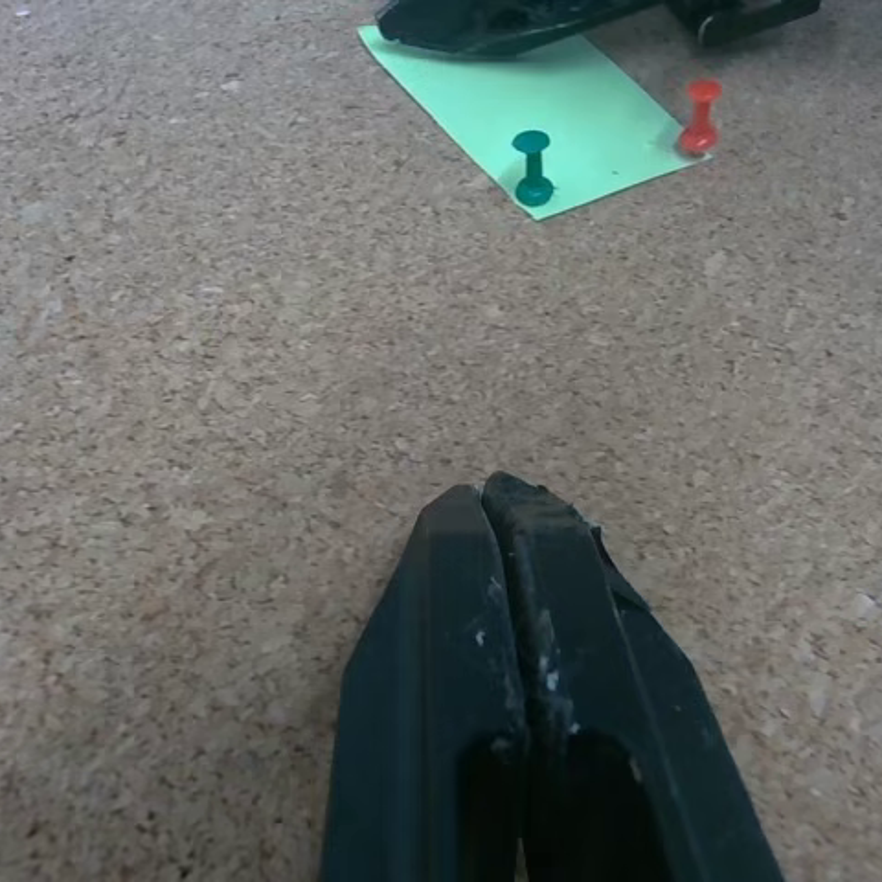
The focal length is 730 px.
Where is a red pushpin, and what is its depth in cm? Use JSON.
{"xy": [697, 114], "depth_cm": 15.0}
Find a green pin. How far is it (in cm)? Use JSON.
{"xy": [533, 168], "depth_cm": 14.0}
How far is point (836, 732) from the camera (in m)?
0.093
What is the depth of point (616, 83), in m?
0.171
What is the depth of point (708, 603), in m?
0.101
